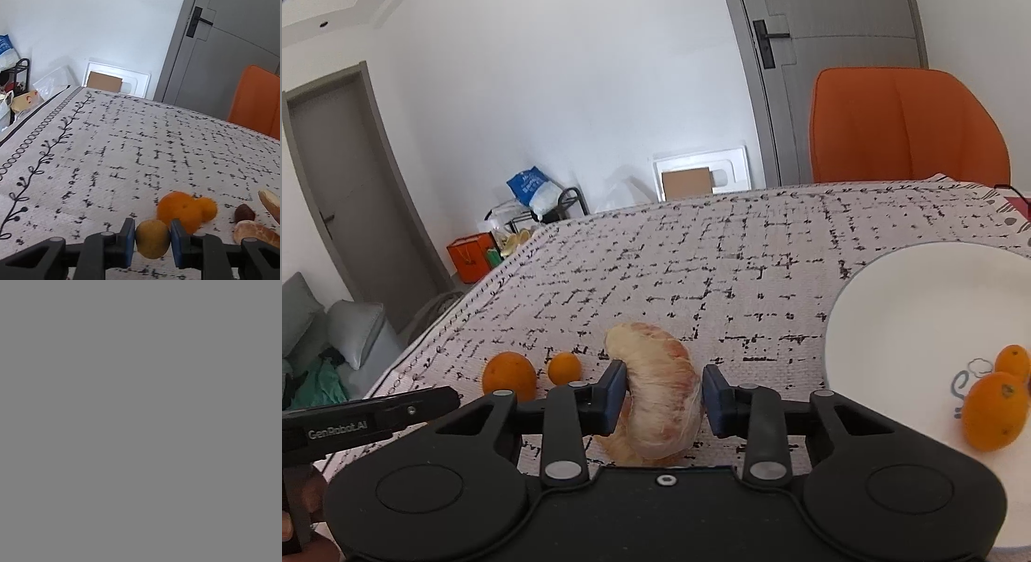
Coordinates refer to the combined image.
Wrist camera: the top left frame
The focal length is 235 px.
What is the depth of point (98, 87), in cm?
160.1
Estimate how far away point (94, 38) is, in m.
1.457
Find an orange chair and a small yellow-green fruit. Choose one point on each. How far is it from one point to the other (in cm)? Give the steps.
Orange chair: pixel (275, 105), depth: about 79.4 cm
Small yellow-green fruit: pixel (152, 239), depth: about 12.8 cm
Gap across the image: about 54.7 cm
Depth gap = 79.4 - 12.8 = 66.6 cm
Straight-line distance = sqrt(gap across the image^2 + depth gap^2) = sqrt(54.7^2 + 66.6^2) = 86.2 cm
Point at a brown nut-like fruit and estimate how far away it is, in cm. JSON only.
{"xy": [244, 212], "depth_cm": 24.2}
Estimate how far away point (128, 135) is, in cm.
34.3
